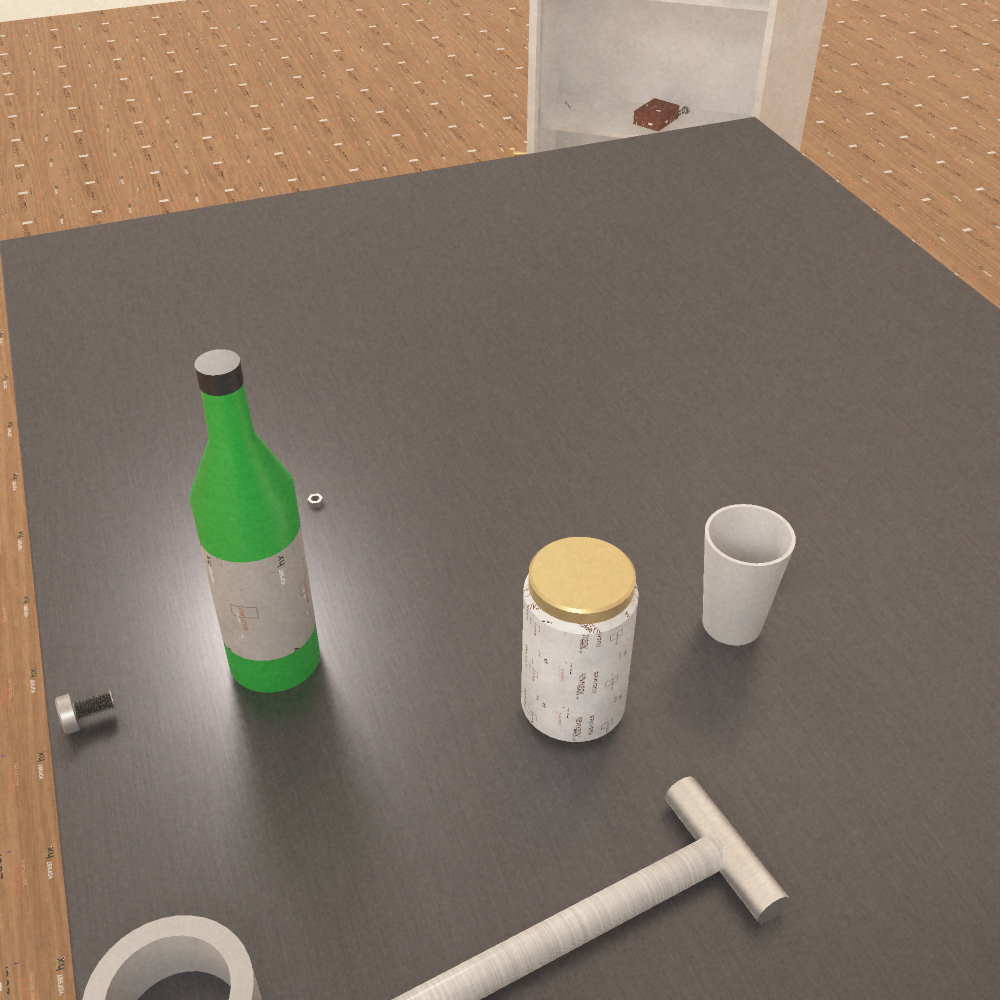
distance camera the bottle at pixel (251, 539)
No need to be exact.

832 millimetres.

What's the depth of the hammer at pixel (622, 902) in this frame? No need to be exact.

782 millimetres.

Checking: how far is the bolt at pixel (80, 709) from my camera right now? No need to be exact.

908 millimetres.

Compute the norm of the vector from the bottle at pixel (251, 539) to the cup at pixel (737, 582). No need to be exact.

382 millimetres.

